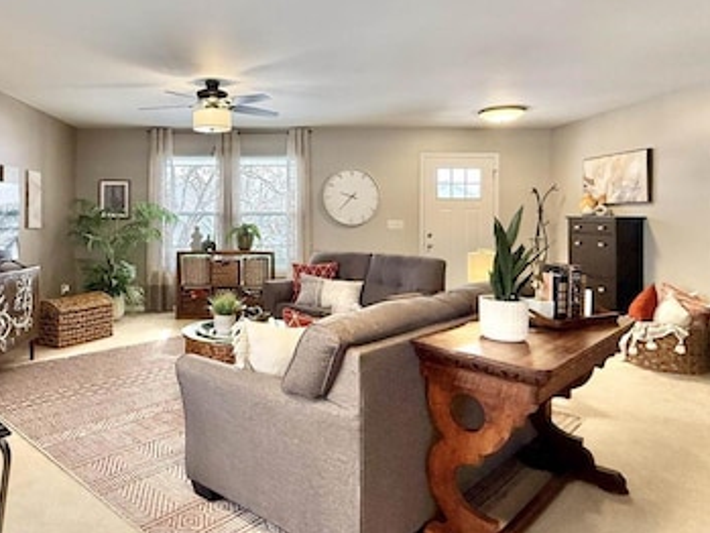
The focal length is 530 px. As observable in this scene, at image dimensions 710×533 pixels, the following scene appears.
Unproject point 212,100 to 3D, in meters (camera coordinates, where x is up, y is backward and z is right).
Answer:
(1.33, -3.95, -1.16)

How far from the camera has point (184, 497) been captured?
2379 millimetres

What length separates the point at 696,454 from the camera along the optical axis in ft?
10.9

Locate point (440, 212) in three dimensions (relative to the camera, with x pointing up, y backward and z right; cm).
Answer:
(75, -722, 103)

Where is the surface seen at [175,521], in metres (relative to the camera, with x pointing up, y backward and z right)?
(-1.05, -2.20, -0.76)

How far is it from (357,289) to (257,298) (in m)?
1.66

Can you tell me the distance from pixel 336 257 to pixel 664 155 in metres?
3.17

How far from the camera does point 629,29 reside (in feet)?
11.0

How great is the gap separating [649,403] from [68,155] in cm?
629

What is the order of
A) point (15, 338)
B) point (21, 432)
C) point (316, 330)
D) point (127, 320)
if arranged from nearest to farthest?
1. point (316, 330)
2. point (21, 432)
3. point (15, 338)
4. point (127, 320)

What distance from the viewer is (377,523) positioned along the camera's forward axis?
6.47 ft

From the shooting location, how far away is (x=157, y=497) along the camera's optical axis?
2.36m

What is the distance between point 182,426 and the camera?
10.3ft

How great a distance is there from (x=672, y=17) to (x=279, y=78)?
2.54m

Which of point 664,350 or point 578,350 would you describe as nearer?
point 578,350

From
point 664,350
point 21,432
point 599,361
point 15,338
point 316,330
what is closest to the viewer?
point 316,330

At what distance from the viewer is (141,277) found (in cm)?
657

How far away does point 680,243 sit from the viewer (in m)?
5.41

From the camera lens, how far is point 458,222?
23.9 feet

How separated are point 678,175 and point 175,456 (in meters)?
4.93

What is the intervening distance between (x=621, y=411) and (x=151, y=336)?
400cm

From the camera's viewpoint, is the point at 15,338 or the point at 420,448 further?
the point at 15,338
